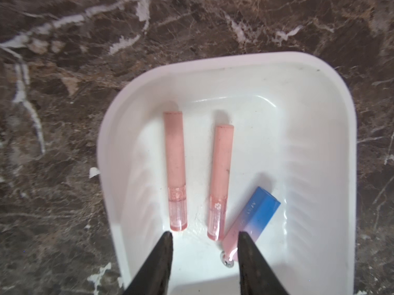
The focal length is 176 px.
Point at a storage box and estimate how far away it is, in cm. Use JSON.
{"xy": [231, 61], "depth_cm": 10.0}
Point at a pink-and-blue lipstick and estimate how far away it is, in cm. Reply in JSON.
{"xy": [256, 213], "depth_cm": 16.6}
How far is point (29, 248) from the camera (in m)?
0.17
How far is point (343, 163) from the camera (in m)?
0.12
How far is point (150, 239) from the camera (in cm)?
15.3
